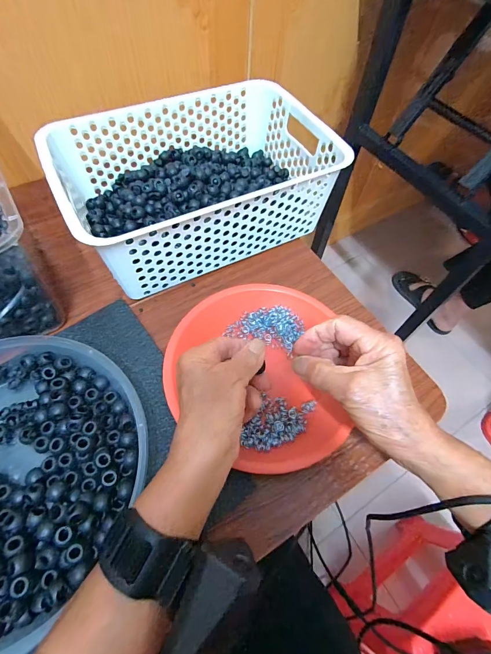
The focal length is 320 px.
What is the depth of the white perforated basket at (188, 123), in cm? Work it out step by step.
Endpoints: (71, 236), (337, 133)
True span ≈ 35.3 cm
Span in the image = √((337 − 71)² + (236 − 133)²) = 285 px
Depth = focal length × true span ÷ span in the image = 320 × 35.3 ÷ 285 = 39.6 cm
